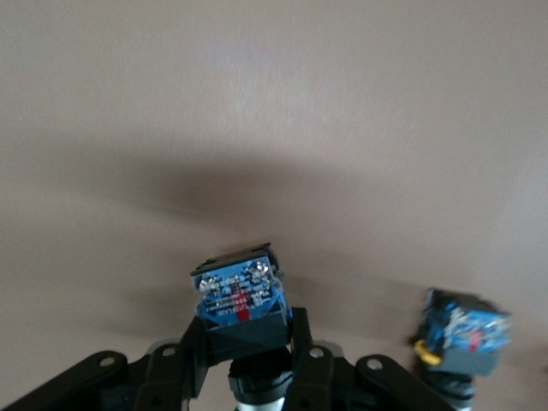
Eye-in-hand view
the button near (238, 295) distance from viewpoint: 0.142 metres.
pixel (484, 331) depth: 0.186 metres.
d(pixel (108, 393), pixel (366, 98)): 0.178 metres.
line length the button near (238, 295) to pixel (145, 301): 0.089 metres.
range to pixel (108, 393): 0.101 metres.
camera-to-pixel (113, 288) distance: 0.198 metres.
